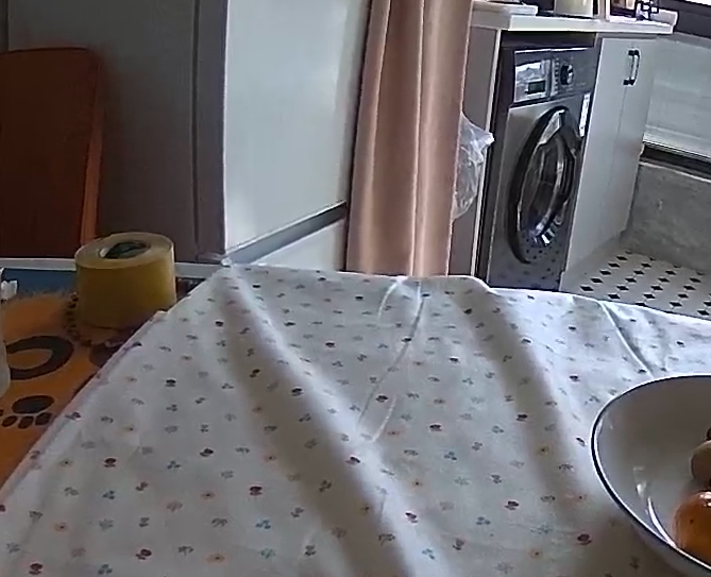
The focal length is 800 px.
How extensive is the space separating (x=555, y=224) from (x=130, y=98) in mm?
1412

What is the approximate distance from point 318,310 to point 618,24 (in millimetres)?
1981

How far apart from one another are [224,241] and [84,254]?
0.544 meters

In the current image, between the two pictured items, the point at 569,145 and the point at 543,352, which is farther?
the point at 569,145

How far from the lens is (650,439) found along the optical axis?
0.424 meters

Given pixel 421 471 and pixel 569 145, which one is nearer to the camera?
pixel 421 471

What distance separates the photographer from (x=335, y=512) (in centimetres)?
38.8

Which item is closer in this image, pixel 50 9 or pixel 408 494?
pixel 408 494

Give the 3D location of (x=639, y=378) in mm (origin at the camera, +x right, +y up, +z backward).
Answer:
(199, -61, -530)

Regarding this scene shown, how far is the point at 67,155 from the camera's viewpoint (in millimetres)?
1090

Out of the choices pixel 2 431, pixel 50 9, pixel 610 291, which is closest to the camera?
pixel 2 431

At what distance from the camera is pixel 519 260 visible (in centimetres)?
207.9

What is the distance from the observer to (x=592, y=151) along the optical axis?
2.359 metres

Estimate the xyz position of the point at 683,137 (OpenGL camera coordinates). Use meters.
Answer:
(1.227, 0.621, -2.836)

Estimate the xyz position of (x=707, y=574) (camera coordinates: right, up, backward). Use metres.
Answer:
(0.151, -0.122, -0.302)

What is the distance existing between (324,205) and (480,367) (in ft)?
2.768

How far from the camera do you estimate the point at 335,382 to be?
51.8cm

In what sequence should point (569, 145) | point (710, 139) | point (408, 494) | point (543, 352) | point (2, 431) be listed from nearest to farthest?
point (408, 494) < point (2, 431) < point (543, 352) < point (569, 145) < point (710, 139)

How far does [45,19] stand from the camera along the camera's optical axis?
3.977 ft

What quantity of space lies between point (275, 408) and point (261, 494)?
8.1 cm

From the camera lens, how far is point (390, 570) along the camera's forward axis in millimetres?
348

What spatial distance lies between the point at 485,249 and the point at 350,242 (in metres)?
0.569

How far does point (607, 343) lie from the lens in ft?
1.921
